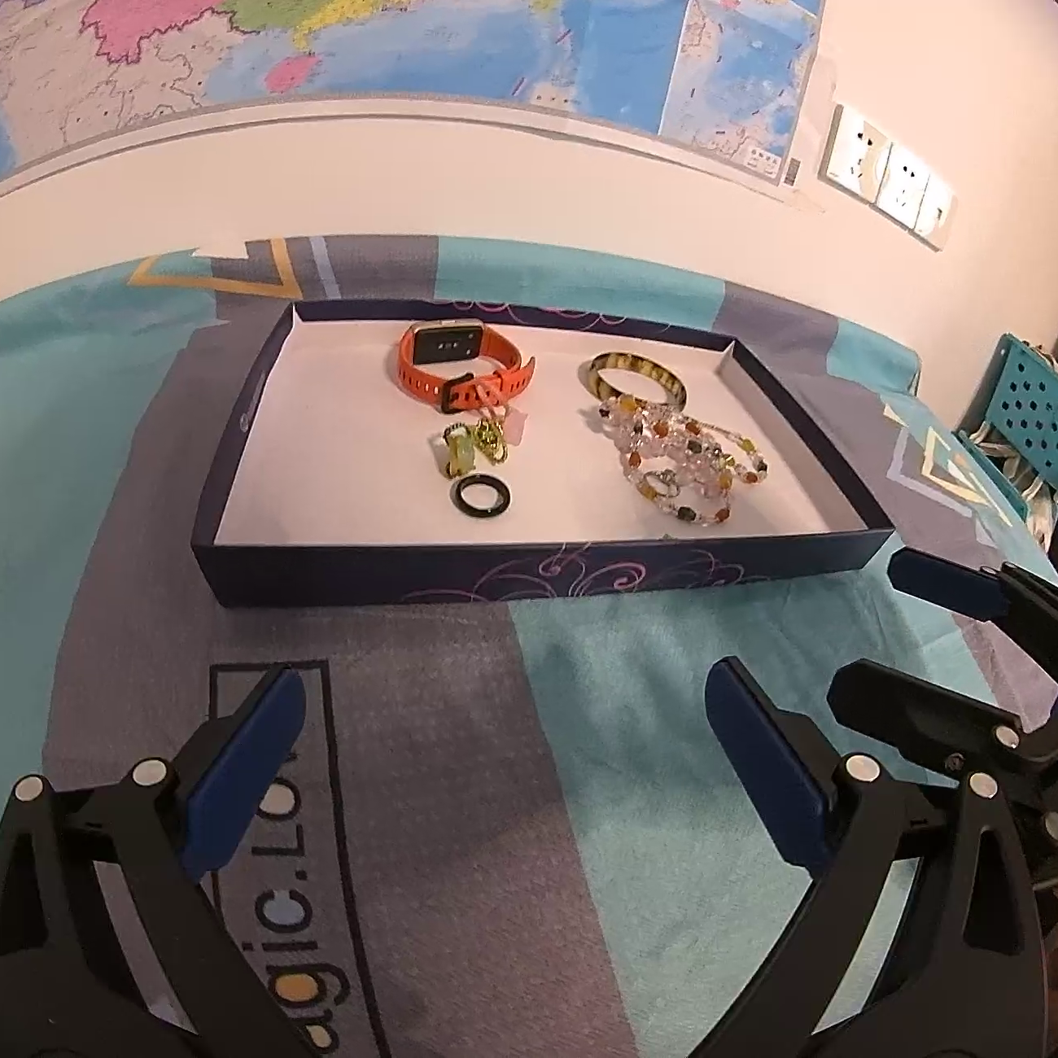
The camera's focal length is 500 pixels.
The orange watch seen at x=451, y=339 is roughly 7 cm across.
